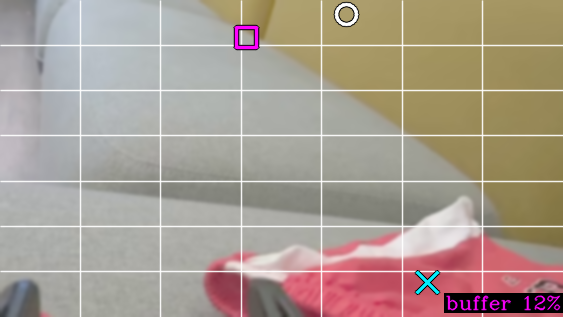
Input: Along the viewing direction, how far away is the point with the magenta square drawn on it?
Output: The distance between the camera and the point with the magenta square drawn on it comes out to 136.0 cm.
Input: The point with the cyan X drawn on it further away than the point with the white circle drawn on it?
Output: No
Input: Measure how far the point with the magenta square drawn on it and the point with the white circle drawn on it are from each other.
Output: Straight-line distance, the point with the magenta square drawn on it to the point with the white circle drawn on it: 22.8 cm.
